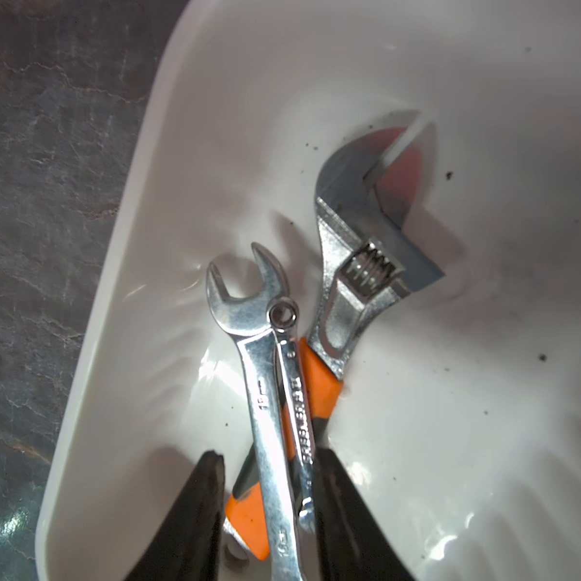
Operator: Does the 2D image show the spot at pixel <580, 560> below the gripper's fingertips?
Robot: Yes.
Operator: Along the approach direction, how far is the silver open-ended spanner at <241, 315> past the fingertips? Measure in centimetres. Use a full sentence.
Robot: For the fingertips to be even with the silver open-ended spanner at <241, 315>, the arm must advance 5.5 centimetres.
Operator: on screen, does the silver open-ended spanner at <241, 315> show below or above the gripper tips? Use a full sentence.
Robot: The silver open-ended spanner at <241, 315> appears above the gripper tips in the 2D image.
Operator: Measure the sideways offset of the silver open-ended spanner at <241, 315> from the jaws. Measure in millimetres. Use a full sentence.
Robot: For the fingers to line up with the silver open-ended spanner at <241, 315>, the hand should shift 10 millimetres to the left.
